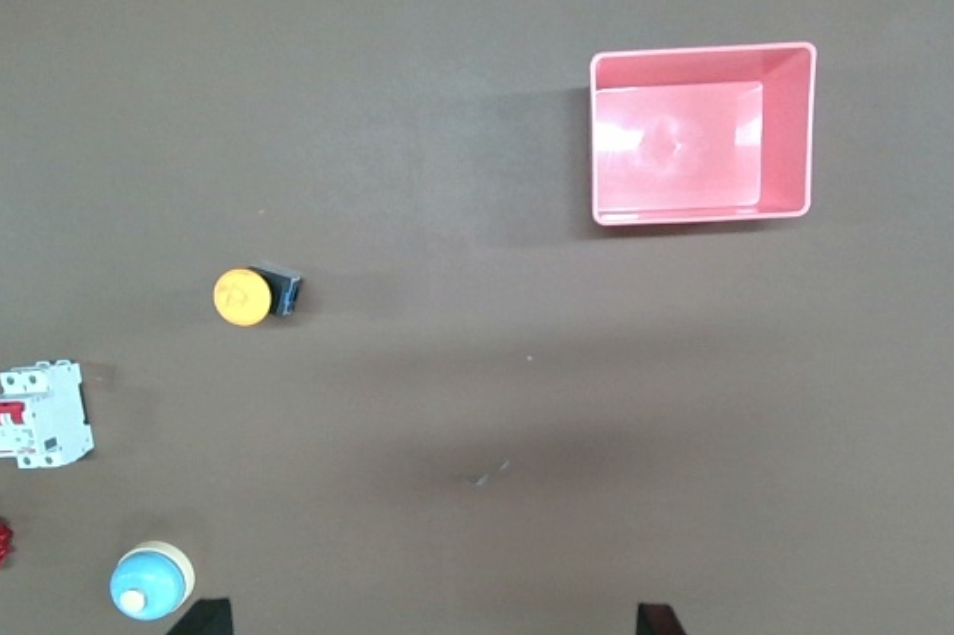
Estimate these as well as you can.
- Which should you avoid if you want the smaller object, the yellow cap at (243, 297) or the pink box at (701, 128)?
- the pink box
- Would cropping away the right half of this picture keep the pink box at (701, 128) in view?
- no
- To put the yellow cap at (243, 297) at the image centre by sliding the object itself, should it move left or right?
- right
